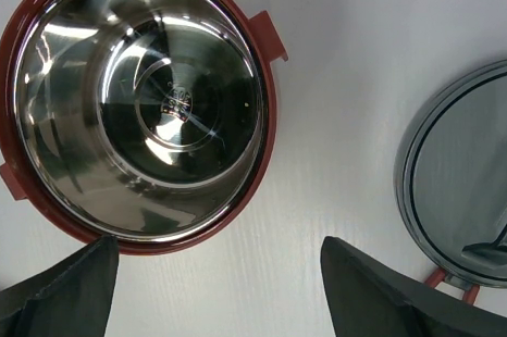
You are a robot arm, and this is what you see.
**How much do the fingers need to go left or right to get in line with the grey round lid, in millimetres? Answer in a sentence.**
The arm's lateral step to align the jaws with the grey round lid is 172 mm to the right.

**Is the gripper lined up with the lunch box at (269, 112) to within 10 mm? True or false?**
false

